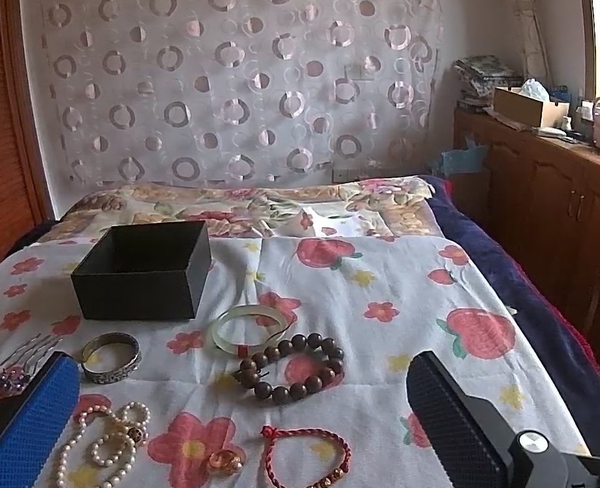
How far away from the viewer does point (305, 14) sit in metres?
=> 1.908 metres.
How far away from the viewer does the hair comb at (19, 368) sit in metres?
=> 0.305 metres.
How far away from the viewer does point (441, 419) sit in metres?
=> 0.089 metres.
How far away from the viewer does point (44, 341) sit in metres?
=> 0.344 metres.
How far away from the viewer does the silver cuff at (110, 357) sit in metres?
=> 0.333 metres.
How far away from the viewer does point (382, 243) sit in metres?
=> 0.538 metres.
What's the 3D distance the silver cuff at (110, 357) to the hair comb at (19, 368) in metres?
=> 0.099 metres.
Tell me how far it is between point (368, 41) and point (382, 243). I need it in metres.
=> 1.831 metres.
